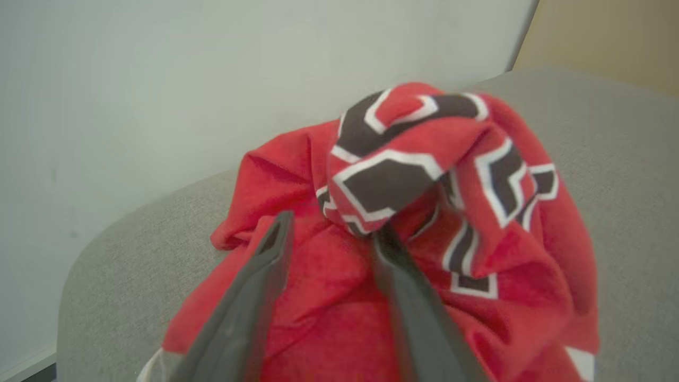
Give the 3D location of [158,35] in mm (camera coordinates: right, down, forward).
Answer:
(-216, -184, 293)

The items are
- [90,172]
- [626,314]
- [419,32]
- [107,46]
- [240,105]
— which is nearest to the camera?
[626,314]

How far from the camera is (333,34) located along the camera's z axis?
0.438 m

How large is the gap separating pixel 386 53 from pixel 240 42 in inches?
11.86

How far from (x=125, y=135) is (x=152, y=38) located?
12.7cm

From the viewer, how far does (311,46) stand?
42.6 cm

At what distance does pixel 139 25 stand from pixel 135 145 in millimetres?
150

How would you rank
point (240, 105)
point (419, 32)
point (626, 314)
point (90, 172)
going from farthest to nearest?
point (419, 32), point (240, 105), point (90, 172), point (626, 314)

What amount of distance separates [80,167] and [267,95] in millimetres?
269

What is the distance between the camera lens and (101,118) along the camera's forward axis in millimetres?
299

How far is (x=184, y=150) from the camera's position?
393 millimetres

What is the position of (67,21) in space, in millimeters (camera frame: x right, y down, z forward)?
(-272, -169, 234)

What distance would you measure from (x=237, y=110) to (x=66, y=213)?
26.5 cm

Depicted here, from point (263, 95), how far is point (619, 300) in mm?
479

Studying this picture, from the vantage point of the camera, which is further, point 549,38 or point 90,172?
point 549,38

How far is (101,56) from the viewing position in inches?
10.57

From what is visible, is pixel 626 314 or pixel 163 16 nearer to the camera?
pixel 626 314

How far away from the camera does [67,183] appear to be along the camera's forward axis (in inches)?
12.21

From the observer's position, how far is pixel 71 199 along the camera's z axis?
320 millimetres

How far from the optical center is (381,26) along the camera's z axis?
1.588 feet

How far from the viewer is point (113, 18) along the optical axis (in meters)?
0.257

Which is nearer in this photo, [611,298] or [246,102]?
[611,298]

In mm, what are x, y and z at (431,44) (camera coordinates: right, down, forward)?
(206, -343, 597)
